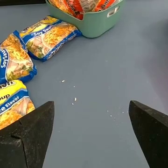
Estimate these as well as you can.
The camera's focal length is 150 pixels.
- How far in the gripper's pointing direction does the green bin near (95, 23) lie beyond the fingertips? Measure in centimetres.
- 27.6 centimetres.
